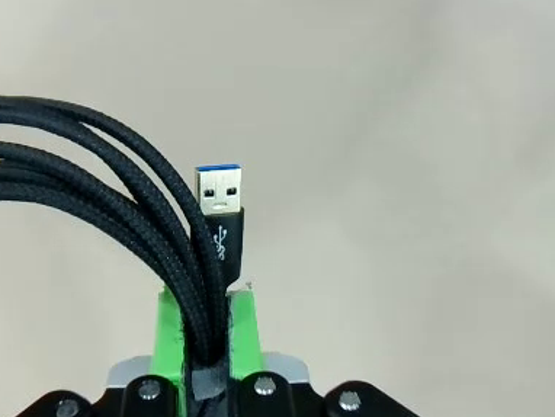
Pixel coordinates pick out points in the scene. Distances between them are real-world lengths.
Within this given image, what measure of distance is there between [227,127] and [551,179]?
249 millimetres

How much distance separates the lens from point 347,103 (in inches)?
13.77

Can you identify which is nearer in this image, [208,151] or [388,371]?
[208,151]

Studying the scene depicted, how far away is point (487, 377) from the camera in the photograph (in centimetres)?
38.1

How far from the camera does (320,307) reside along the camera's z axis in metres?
0.362

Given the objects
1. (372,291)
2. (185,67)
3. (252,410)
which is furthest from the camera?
(372,291)

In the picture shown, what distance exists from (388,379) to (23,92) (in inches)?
13.13

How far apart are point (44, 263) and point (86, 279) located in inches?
1.28

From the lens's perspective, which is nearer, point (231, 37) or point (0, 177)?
point (0, 177)

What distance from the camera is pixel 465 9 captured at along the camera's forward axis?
35.1 centimetres

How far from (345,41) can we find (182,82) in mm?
114

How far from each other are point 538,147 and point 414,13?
13.7cm

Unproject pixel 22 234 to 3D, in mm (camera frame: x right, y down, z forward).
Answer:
(-177, 19, 337)

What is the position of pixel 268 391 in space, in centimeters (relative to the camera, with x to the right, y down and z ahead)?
(-0.1, 3.8, 10.7)

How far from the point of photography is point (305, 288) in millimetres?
359

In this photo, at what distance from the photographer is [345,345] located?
0.366 metres

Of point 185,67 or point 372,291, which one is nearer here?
point 185,67

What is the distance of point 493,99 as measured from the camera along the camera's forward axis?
0.360 m

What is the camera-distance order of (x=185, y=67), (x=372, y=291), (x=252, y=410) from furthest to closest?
(x=372, y=291)
(x=185, y=67)
(x=252, y=410)

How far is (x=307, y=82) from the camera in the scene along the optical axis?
0.346m

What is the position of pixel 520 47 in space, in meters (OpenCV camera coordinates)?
(0.187, -0.119, 0.358)

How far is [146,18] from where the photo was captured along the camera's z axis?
1.086 ft

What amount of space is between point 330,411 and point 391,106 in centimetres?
28.2
